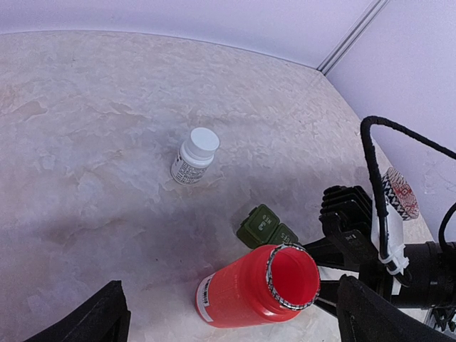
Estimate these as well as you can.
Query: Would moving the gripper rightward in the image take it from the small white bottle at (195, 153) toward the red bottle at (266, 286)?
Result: Yes.
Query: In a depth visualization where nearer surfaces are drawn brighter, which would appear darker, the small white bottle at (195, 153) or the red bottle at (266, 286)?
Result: The small white bottle.
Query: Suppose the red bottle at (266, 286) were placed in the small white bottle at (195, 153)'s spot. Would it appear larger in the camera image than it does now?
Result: No.
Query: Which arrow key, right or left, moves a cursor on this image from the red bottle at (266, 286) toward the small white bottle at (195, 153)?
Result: Left.
